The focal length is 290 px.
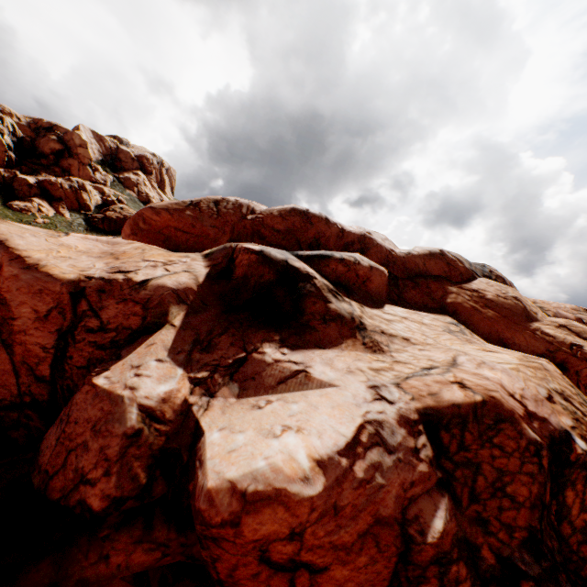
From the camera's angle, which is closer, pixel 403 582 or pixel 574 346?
pixel 403 582

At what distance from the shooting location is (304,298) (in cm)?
1573

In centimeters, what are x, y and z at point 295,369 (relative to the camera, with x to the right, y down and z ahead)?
(9, 313, 1213)

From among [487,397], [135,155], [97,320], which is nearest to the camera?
[487,397]

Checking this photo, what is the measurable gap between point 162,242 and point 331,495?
2174 centimetres

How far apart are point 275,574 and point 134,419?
5967mm

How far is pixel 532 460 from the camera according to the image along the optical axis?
8.78 m

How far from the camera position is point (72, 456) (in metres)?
9.40

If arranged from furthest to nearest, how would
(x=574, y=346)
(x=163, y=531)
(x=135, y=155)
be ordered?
(x=135, y=155), (x=574, y=346), (x=163, y=531)

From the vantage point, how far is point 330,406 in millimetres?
9969

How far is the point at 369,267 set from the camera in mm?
19969

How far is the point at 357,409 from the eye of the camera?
32.3 ft

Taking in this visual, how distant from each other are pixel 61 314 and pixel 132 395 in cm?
678

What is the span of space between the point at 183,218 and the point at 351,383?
59.9 feet

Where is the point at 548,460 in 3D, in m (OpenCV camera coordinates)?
(7.84, 5.14, 9.01)

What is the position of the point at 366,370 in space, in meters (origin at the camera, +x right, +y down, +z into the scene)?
(3.08, 3.24, 12.41)

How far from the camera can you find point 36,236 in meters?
15.2

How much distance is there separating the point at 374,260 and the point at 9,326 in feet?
71.8

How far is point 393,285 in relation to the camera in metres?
22.4

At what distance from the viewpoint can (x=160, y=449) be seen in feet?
31.7

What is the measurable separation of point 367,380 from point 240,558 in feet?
22.5

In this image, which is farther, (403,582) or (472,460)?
(472,460)
